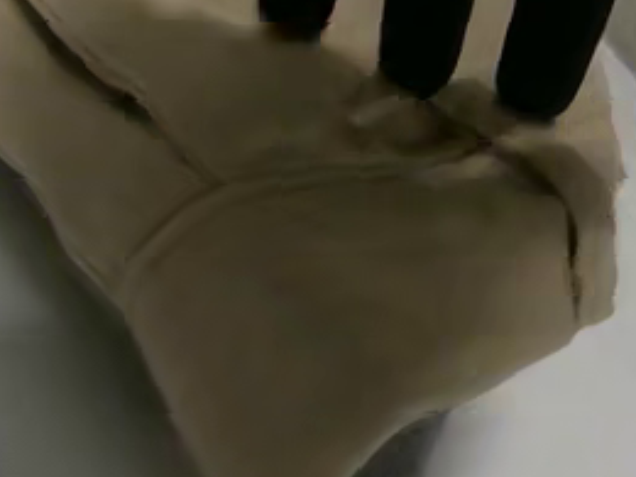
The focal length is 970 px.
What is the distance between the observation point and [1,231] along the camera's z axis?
0.603 ft

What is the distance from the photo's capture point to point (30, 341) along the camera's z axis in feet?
0.56

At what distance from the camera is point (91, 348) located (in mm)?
177

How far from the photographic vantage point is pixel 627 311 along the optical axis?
367 mm

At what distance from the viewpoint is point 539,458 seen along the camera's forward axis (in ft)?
0.83

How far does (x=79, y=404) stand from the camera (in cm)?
16.6

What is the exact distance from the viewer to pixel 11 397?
6.23 inches

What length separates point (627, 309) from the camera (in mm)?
369
